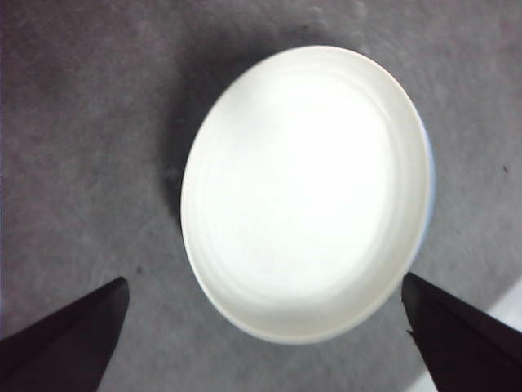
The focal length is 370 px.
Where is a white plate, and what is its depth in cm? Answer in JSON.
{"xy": [307, 195], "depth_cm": 28.2}
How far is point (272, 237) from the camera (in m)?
0.28
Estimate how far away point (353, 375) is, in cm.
33.3
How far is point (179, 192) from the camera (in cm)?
25.1
